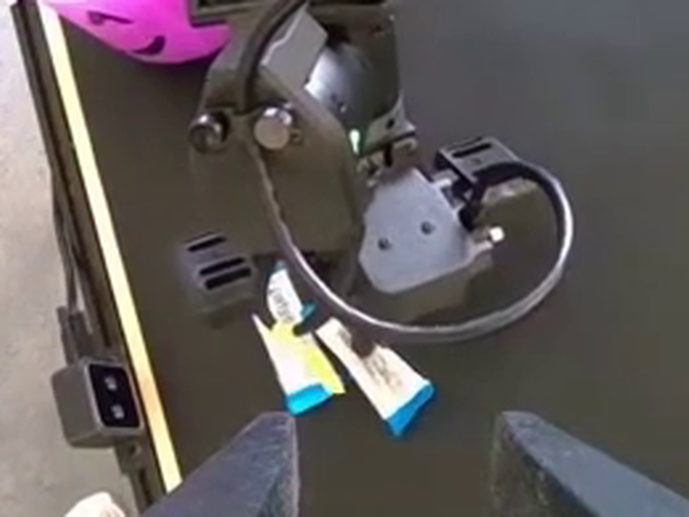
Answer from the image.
So which is further, pixel (191, 497) or pixel (310, 505)?
a: pixel (191, 497)
b: pixel (310, 505)
b
What is the distance between the camera and pixel (542, 69)?
a: 464 cm
b: 221 cm
c: 50 cm
d: 105 cm
c
Can you tell how far pixel (270, 112) is from the camera?
a: 135 cm
b: 13 cm
c: 62 cm
d: 29 cm
d
Depth of pixel (207, 341) from the viewer?
a: 53 cm
b: 36 cm
a
If you measured from the camera, would pixel (80, 513) or pixel (682, 77) be closer?
a: pixel (80, 513)
b: pixel (682, 77)
b
What distance separates pixel (682, 77) from pixel (542, 69)?
a: 8 cm
b: 11 cm
a
